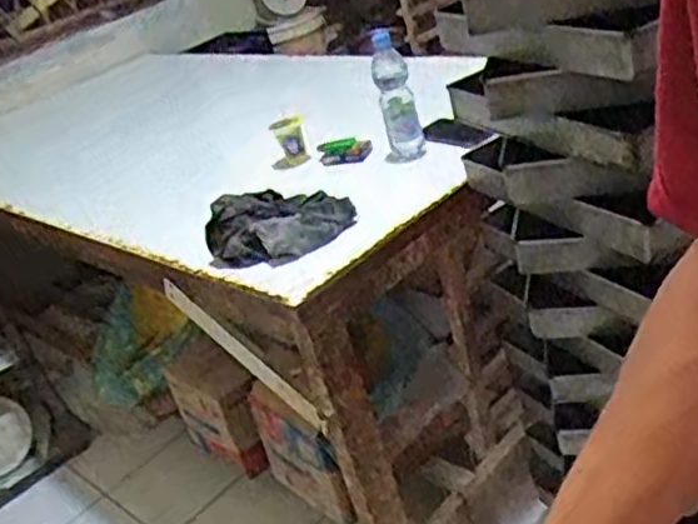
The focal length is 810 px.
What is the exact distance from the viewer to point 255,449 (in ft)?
5.307

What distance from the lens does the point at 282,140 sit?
1550 mm

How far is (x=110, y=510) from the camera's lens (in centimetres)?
213.3

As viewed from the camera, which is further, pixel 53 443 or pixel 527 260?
pixel 53 443

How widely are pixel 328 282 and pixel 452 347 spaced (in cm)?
45.8

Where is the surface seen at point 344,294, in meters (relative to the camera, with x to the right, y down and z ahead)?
(-0.006, 0.049, 1.210)

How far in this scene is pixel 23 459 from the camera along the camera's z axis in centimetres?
226.5

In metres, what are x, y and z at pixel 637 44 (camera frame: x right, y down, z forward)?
(0.317, -0.240, 0.871)

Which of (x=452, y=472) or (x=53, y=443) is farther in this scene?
(x=53, y=443)

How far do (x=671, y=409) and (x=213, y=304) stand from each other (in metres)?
1.004

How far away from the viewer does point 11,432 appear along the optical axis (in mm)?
2267

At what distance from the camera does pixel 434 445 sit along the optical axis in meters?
1.564

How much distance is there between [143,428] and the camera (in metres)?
2.262

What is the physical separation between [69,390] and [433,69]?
148.4 cm

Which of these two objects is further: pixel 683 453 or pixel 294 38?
pixel 294 38

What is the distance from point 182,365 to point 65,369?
74.8 cm

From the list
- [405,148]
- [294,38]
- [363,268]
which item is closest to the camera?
[363,268]

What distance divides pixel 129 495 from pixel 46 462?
0.982ft

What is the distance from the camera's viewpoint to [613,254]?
3.542 ft

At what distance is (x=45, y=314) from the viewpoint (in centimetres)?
227.0

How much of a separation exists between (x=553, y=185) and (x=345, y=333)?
0.386 m

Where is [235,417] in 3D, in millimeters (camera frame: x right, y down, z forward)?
(-224, 308, 1624)

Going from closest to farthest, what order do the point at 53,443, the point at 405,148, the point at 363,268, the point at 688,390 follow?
1. the point at 688,390
2. the point at 363,268
3. the point at 405,148
4. the point at 53,443
